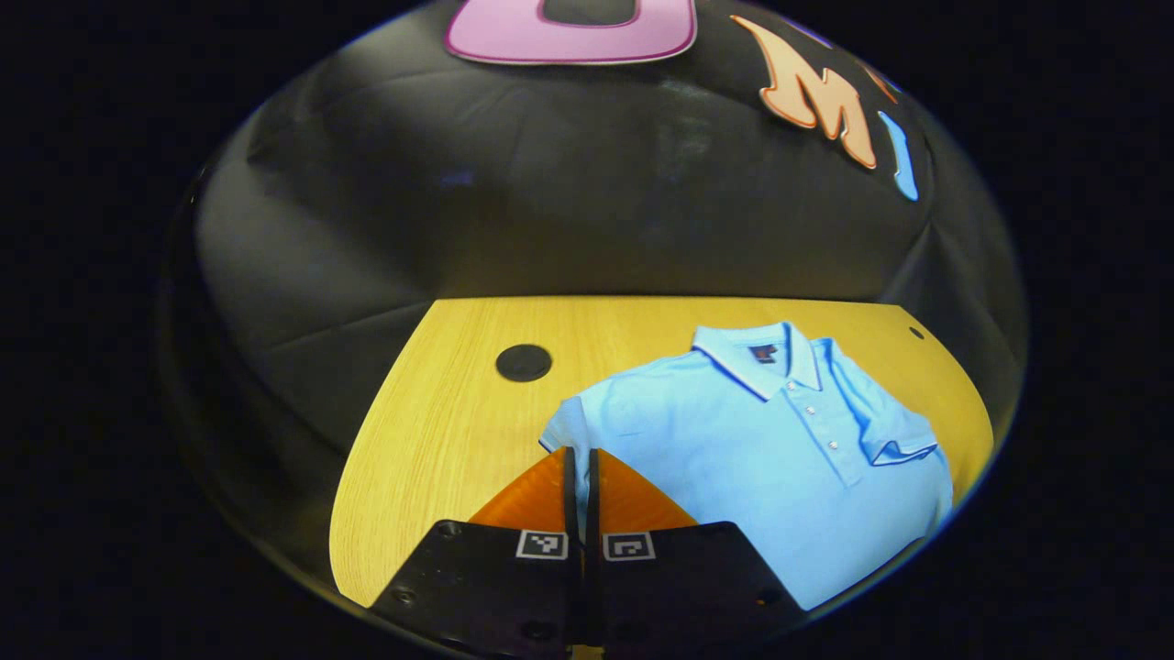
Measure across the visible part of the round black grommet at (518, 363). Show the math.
Actual span ~ 5.3 cm
Edge pixels: (495, 363), (551, 363)
Span in pixels = 551 - 495 = 56 px
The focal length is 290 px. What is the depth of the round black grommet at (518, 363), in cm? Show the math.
Distance = focal length * actual span / span in pixels = 290 * 5.3 / 56 = 27.4 cm
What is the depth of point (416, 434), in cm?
19.6
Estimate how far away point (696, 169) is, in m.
0.26
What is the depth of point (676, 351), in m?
0.28
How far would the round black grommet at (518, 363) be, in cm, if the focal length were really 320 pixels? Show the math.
Distance = focal length * actual span / span in pixels = 320 * 5.3 / 56 = 30.3 cm
